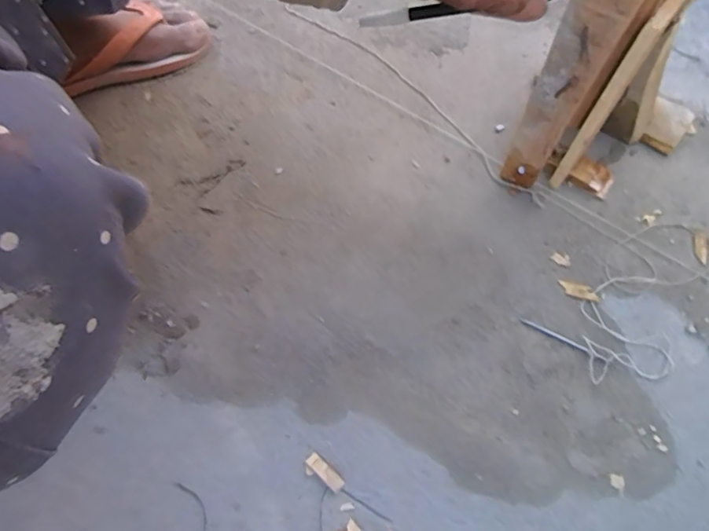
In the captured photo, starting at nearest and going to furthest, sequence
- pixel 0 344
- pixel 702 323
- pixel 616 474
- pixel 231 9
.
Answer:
pixel 0 344
pixel 616 474
pixel 702 323
pixel 231 9

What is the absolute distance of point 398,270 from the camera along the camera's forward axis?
0.46 m

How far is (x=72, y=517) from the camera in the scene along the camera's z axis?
0.37 meters

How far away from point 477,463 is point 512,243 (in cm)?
19.8

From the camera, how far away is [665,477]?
0.39 m

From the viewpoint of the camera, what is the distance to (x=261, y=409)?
40.5 cm

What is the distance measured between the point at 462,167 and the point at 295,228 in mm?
179

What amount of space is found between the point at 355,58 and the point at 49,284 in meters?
0.53

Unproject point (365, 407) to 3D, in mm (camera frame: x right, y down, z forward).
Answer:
(9, 112, 406)

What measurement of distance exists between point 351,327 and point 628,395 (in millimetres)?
231

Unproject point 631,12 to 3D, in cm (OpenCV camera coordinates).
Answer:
(17.5, -16.0, 32.3)

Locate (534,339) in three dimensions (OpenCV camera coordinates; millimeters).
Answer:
(153, 63, 435)

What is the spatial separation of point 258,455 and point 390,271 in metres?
0.19

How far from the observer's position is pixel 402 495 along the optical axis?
14.87 inches

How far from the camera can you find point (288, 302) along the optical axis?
1.461ft

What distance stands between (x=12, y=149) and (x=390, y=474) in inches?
13.53

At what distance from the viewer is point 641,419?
1.338 feet

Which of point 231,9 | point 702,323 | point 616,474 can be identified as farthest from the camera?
point 231,9

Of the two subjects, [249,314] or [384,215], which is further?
[384,215]

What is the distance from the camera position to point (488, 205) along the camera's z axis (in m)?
0.49

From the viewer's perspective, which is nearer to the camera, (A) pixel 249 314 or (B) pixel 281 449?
(B) pixel 281 449

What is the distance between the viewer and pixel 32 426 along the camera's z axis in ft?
0.41

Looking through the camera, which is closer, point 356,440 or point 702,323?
point 356,440
